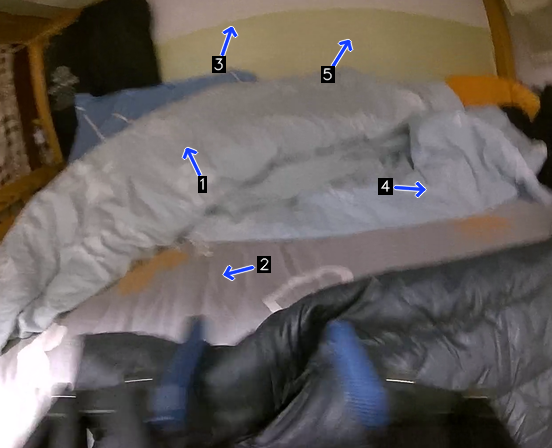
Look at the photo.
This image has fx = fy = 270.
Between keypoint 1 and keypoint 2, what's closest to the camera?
Keypoint 2.
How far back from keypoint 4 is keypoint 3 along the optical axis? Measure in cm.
34.4 centimetres.
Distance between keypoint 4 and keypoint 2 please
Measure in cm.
36.0 centimetres.
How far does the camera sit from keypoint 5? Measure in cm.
79.7 centimetres.
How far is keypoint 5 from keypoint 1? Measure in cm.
73.1 centimetres.
